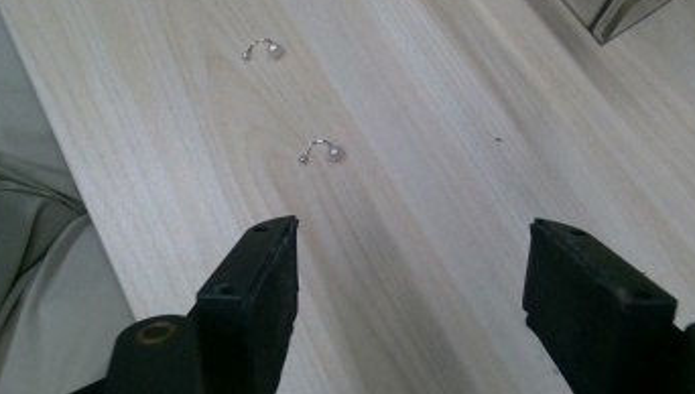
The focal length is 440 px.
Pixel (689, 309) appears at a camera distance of 14.9 centimetres.
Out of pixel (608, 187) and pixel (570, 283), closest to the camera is pixel (570, 283).
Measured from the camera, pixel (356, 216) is 16.6 centimetres away.
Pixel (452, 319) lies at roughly 15.4 centimetres from the camera.
